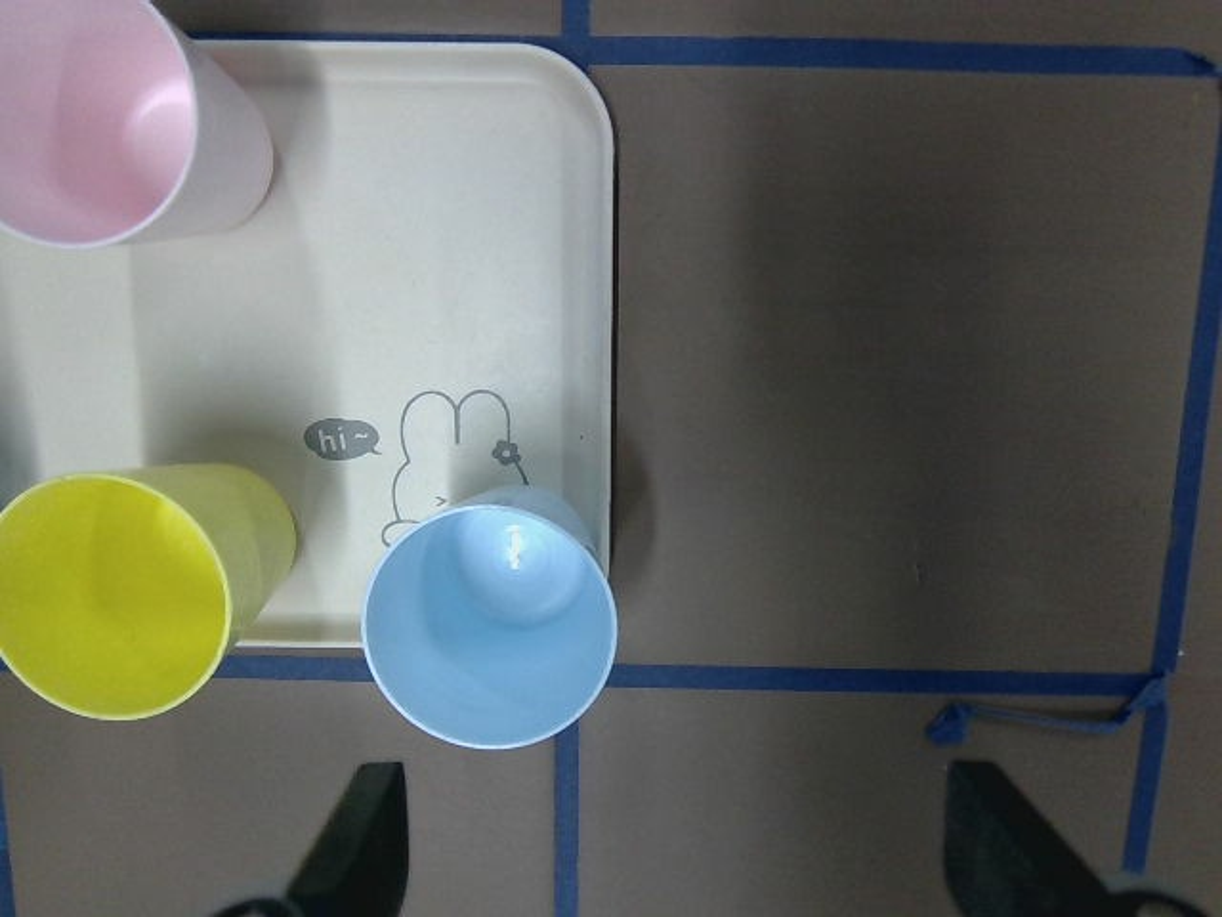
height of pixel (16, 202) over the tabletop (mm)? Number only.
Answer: 72
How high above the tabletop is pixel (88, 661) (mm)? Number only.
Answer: 67
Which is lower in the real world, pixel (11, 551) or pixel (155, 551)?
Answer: pixel (155, 551)
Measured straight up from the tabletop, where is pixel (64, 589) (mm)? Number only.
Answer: 58
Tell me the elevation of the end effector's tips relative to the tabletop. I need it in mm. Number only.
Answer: 190
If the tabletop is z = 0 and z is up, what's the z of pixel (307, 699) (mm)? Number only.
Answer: 0
